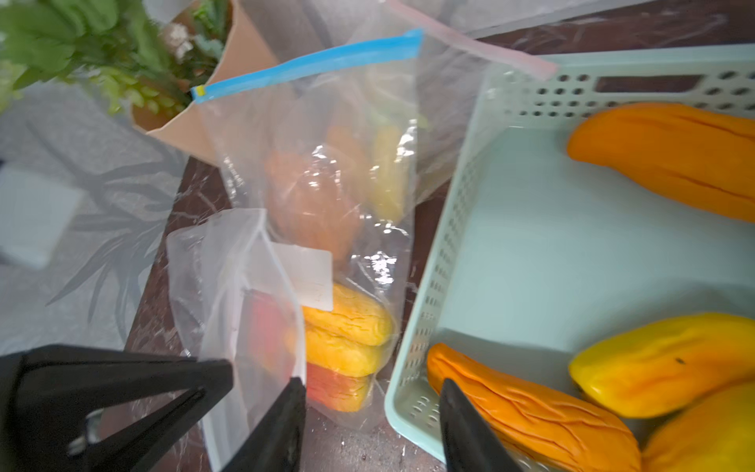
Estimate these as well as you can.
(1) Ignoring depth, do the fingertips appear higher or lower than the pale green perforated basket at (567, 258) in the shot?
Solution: Lower
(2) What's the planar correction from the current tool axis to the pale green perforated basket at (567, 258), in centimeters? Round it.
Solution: Right by 20 cm and down by 5 cm
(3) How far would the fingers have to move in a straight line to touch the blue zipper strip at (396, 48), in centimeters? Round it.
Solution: ~16 cm
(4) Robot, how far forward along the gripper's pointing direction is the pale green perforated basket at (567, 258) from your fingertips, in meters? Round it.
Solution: ~0.17 m
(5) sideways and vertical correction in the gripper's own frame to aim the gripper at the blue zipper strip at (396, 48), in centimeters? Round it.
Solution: Right by 1 cm and up by 11 cm
